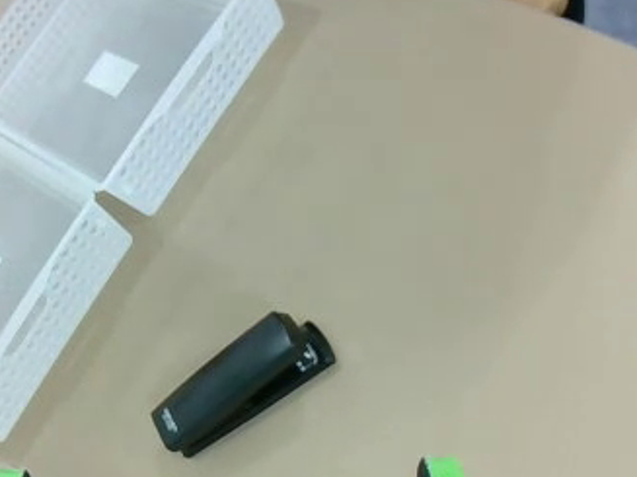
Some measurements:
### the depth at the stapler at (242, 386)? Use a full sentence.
Measured from the camera, the stapler at (242, 386) is 41.5 centimetres away.

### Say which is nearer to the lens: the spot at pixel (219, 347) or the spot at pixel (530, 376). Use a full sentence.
Looking at the spot at pixel (219, 347) and the spot at pixel (530, 376), the camera sits closer to the spot at pixel (530, 376).

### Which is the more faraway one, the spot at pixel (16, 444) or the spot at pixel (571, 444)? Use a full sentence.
Given the spot at pixel (16, 444) and the spot at pixel (571, 444), the farther one from the lens is the spot at pixel (16, 444).

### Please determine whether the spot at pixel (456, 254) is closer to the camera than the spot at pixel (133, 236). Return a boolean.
true

